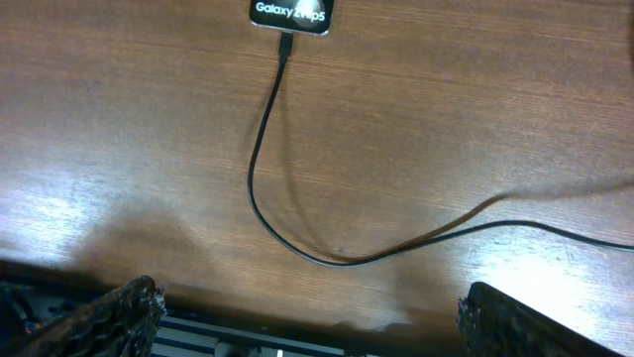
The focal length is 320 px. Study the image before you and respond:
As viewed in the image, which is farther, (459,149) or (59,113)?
(59,113)

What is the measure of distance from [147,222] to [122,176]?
0.173 ft

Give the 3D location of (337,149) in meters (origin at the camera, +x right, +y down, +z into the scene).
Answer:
(0.021, -0.026, 0.292)

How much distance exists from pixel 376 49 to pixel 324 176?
11.9cm

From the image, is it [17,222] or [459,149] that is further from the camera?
[17,222]

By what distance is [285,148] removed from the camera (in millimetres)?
298

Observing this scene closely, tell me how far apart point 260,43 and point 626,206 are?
0.346m

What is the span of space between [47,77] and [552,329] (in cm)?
42.0

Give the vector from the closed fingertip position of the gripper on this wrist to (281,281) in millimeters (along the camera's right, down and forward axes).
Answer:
(-32, 68, 225)

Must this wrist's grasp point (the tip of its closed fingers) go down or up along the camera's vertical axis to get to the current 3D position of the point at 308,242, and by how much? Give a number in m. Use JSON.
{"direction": "down", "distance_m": 0.027}

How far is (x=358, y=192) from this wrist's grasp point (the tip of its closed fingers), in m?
0.207

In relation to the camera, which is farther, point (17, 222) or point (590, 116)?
point (17, 222)

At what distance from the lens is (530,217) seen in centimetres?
28.2

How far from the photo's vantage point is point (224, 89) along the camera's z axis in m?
0.296

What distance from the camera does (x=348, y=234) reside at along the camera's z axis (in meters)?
0.304

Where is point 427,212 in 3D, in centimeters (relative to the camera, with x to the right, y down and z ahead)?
(10.3, 3.2, 29.2)

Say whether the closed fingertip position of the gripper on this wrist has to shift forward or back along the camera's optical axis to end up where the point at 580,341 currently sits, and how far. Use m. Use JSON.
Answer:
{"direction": "back", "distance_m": 0.034}

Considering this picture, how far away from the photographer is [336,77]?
0.927 feet

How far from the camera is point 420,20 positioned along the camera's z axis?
0.267m

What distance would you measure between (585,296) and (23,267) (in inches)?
22.51

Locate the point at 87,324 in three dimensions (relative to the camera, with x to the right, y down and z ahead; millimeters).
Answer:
(-47, 31, 66)

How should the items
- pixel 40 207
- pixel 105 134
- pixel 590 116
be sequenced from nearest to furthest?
pixel 590 116, pixel 105 134, pixel 40 207

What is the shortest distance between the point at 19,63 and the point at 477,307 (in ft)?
1.421

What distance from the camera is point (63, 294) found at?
12.92 inches

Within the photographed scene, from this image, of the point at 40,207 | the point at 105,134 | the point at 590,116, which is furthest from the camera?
the point at 40,207

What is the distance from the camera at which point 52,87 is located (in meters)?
0.315

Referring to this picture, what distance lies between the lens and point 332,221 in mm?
304
